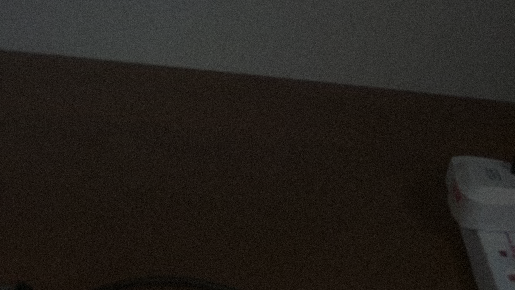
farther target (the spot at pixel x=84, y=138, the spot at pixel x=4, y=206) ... spot at pixel x=84, y=138
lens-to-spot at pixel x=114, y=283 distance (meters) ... 0.329
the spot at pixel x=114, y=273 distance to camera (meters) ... 0.338
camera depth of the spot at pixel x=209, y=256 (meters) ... 0.356
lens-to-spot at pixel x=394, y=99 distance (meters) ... 0.602
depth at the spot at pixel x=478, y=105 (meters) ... 0.602
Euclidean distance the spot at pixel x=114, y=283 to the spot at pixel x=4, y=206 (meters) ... 0.125
